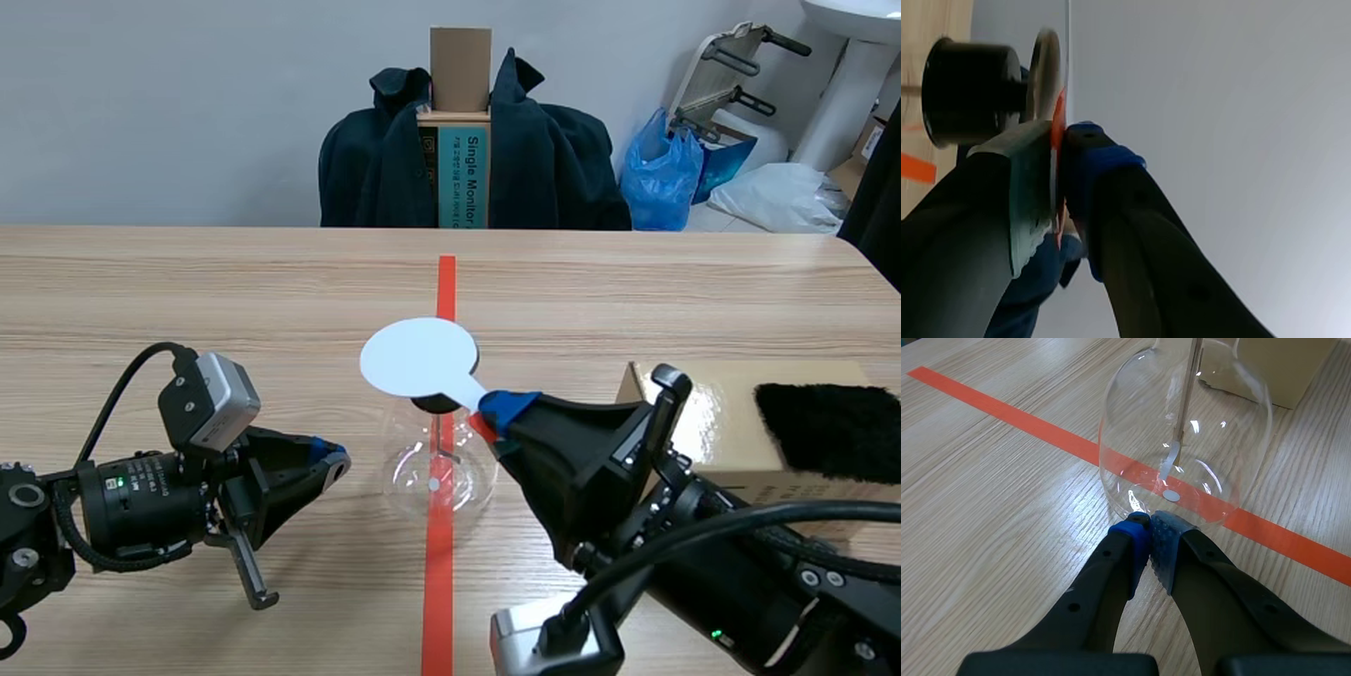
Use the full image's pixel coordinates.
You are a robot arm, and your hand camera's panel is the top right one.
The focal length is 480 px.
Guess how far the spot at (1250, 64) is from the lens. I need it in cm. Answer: 98.5 centimeters
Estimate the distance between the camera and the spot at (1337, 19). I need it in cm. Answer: 92.9 centimeters
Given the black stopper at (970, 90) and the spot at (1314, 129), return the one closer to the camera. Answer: the black stopper at (970, 90)
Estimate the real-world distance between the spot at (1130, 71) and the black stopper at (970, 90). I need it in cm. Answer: 86.6 centimeters
